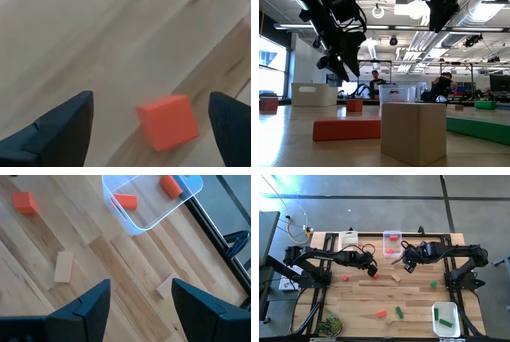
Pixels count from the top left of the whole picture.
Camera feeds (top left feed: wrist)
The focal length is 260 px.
the red cube at (166, 122) left-right relation to gripper: right
the red cube at (166, 122) forward separation from the fingertips along the gripper's axis: 48mm
Wrist image vertical direction from the gripper axis for the red cube at (166, 122): down
